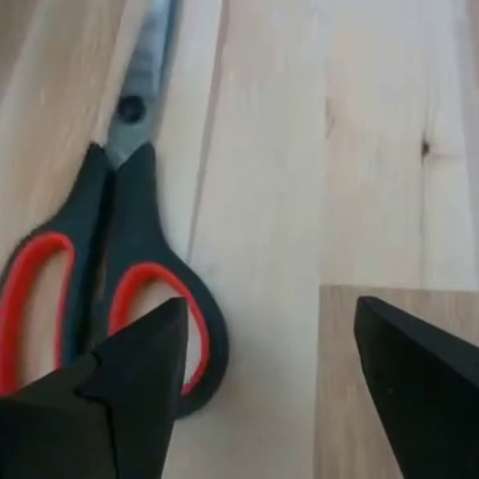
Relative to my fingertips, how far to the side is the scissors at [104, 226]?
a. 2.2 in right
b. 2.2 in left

b

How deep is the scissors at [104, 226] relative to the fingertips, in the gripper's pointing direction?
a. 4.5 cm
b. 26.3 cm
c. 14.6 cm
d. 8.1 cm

a

